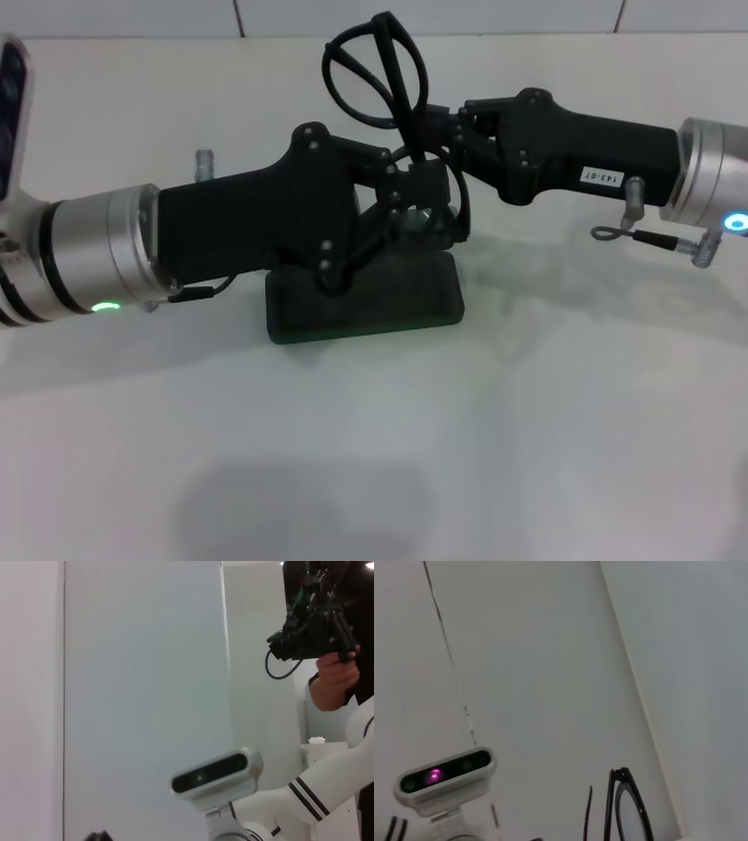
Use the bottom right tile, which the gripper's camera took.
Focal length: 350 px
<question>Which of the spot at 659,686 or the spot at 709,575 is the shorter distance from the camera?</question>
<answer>the spot at 709,575</answer>
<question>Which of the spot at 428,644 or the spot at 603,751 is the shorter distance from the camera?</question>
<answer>the spot at 428,644</answer>
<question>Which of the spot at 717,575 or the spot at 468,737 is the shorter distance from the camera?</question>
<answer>the spot at 717,575</answer>
